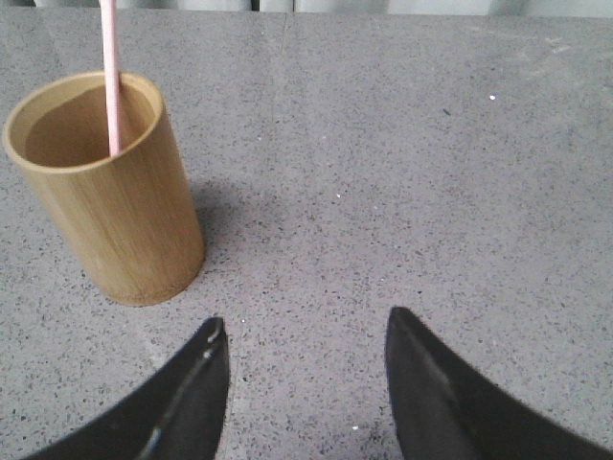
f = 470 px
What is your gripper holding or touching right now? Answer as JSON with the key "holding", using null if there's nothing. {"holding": null}
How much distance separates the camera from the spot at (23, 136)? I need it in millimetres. Roughly 247 mm.
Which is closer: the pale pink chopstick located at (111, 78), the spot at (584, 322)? That's the pale pink chopstick located at (111, 78).
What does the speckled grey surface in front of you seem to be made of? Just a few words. Stone, perhaps granite
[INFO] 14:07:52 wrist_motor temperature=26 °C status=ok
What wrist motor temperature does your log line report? The log reports a wrist motor temperature of 26 °C.
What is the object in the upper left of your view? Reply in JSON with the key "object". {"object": "yellow-brown cylindrical cup"}
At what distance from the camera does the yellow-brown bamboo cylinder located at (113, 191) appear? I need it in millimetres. It's roughly 236 mm from the lens.
